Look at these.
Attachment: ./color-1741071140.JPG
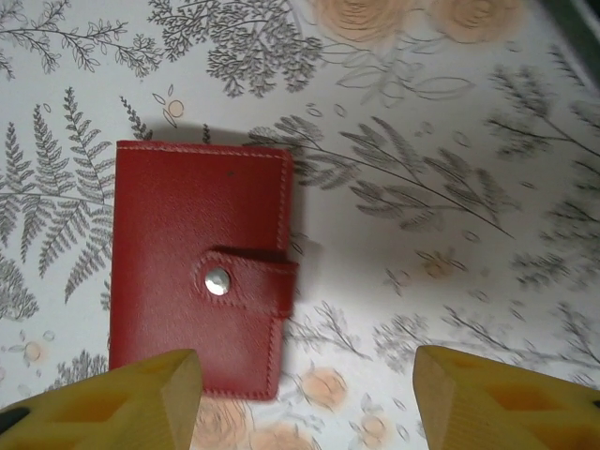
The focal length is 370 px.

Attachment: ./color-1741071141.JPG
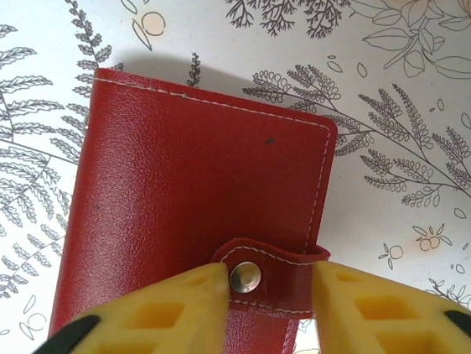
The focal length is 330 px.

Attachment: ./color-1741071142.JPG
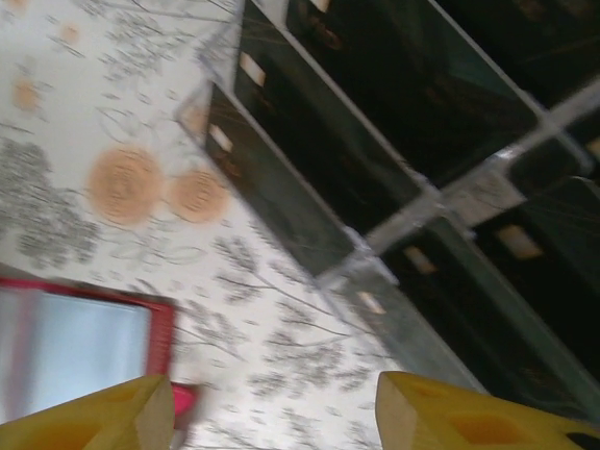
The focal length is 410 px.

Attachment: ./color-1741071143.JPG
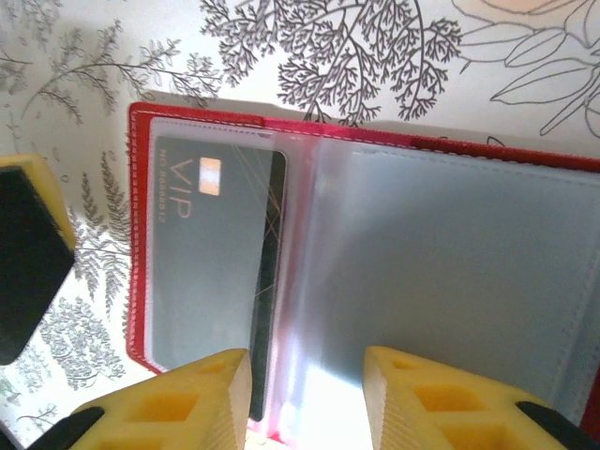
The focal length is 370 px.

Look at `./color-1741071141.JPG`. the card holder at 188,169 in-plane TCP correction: 1 inch left, 1 inch up
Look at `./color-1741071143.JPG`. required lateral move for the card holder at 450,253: right
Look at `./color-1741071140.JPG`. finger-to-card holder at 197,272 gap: 3 inches
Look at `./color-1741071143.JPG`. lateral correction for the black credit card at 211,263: left
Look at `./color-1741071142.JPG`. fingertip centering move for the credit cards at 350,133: 1 inch right, 2 inches up
